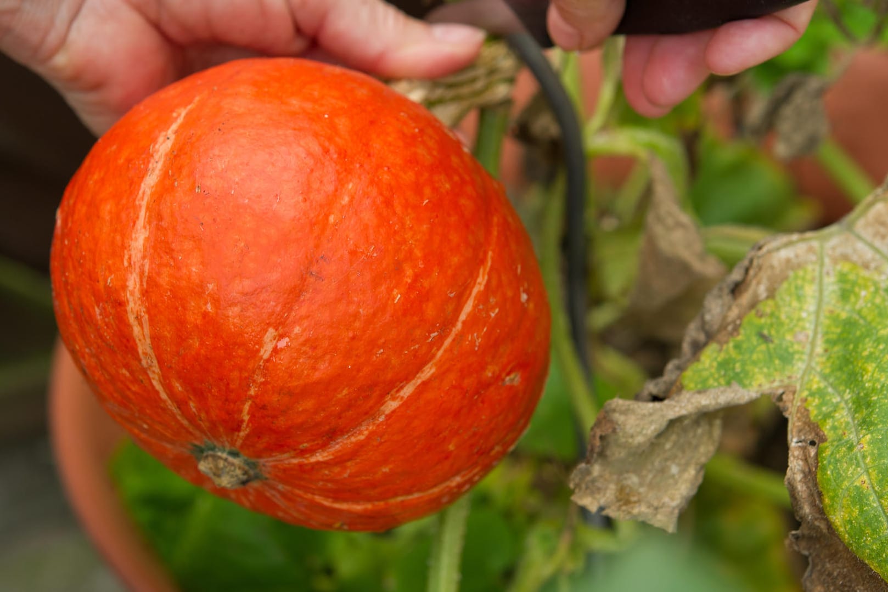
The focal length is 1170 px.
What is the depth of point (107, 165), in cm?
37.8
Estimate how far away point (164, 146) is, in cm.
37.1
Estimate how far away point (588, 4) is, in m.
0.39
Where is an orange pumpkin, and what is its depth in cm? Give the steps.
Position in the image: (303, 293)
Edge pixels: (93, 151), (516, 438)
Size in the image = √((516 - 93)² + (438 - 151)²) = 511 px
Physical size ≈ 16.0 cm
Depth = focal length × physical size / size in the image = 1170 × 16.0 / 511 = 36.6 cm
